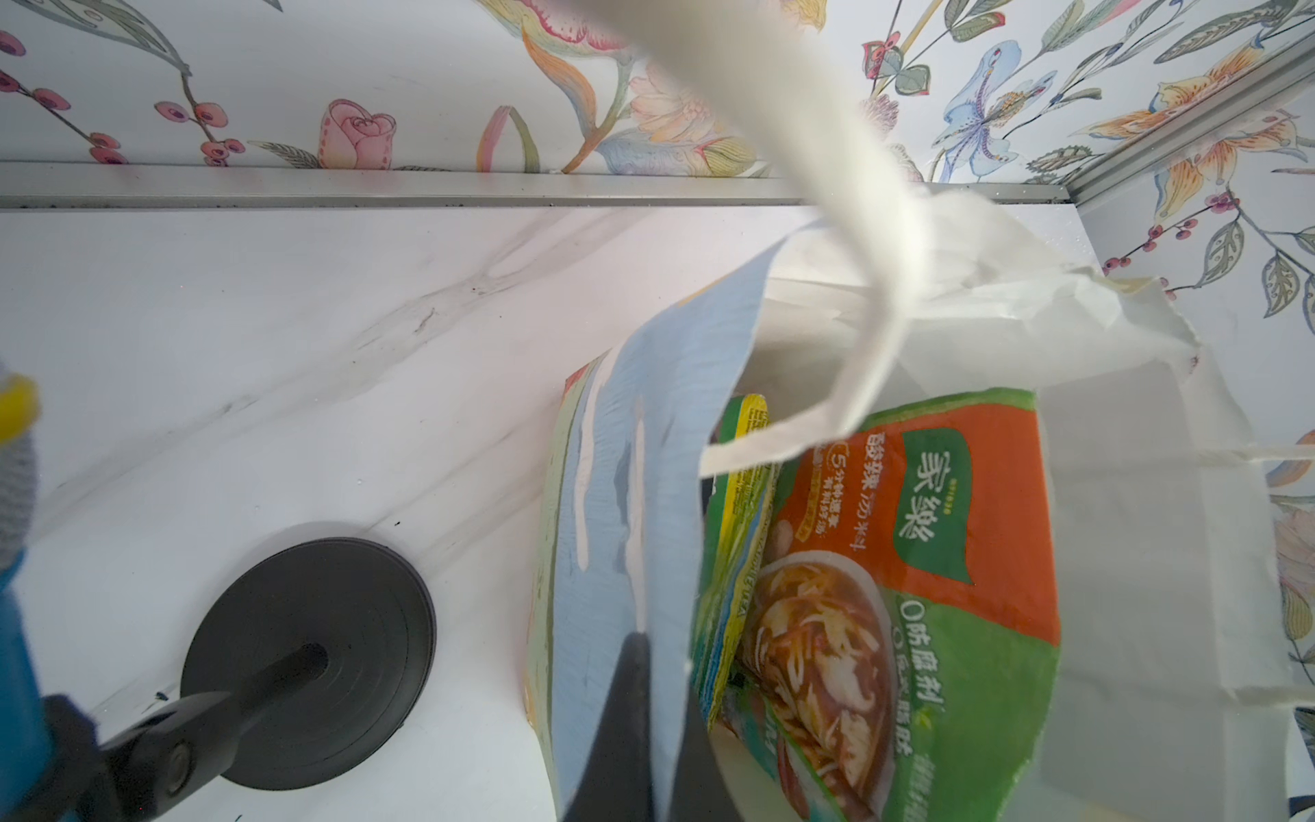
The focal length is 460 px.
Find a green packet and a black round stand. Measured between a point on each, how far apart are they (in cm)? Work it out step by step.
Green packet: at (737, 506), depth ≈ 19.0 cm
Black round stand: at (335, 594), depth ≈ 25.3 cm
Difference across the image ≈ 21.7 cm
Depth difference = 25.3 - 19.0 = 6.3 cm
Total distance = √(difference across the image² + depth difference²) = √(21.7² + 6.3²) = 22.6 cm
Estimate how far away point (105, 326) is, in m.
0.260
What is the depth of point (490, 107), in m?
0.333
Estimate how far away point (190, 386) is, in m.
0.266
